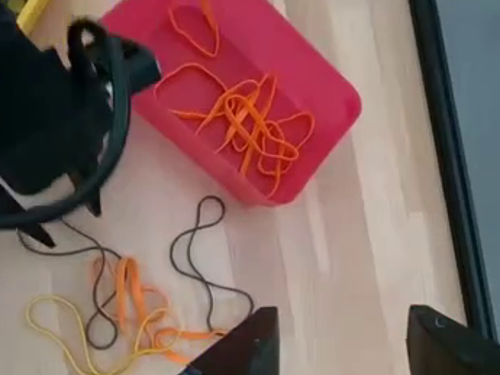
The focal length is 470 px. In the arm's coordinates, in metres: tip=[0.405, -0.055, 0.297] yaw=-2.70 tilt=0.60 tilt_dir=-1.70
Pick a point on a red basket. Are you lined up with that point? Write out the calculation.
Red basket: at (244, 91)
Spot straight below the gripper: (180, 321)
Gap right in the picture: about 0.048 m
Gap up in the picture: about 0.204 m
Picture right, in the arm's axes = (cos(yaw), sin(yaw)) = (cos(-2.70), sin(-2.70)) = (-0.904, -0.427)
Picture up, in the arm's axes = (-sin(yaw), cos(yaw)) = (0.427, -0.904)
Move = gap right * picture right + gap up * picture up = 0.048 * (-0.904, -0.427) + 0.204 * (0.427, -0.904) = (0.044, -0.205) m
New position = tip + move = (0.405, -0.055) + (0.044, -0.205) = (0.449, -0.260) m
Distance to move = sqrt(0.044^2 + (-0.205)^2) = 0.210 m
Lined up (within 0.02 m)? 0.210 >= 0.02, so no
